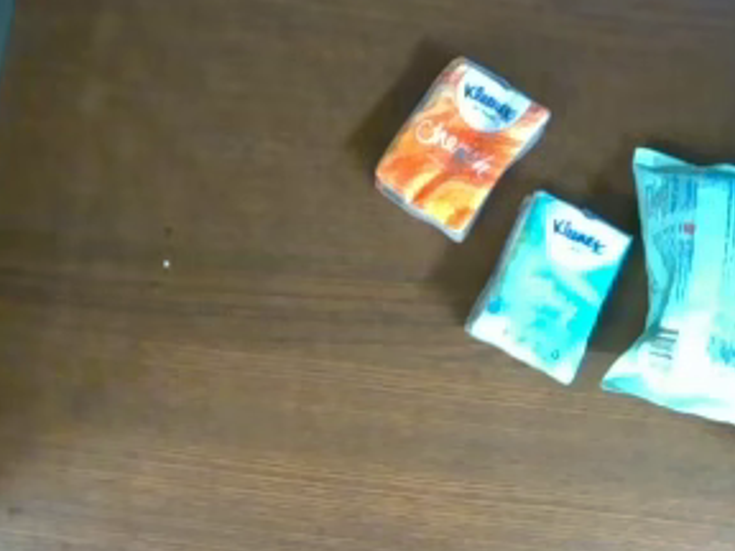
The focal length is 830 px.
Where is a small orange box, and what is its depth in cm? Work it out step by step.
Position in the image: (470, 131)
Endpoints: (412, 214), (505, 83)
Size in pixels = √((505 - 412)² + (214 - 83)²) = 161 px
Real size ≈ 7.8 cm
Depth = focal length × real size / size in pixels = 830 × 7.8 / 161 = 40.2 cm
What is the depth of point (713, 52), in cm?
43.6
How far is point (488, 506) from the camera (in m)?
0.39
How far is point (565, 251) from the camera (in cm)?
38.2
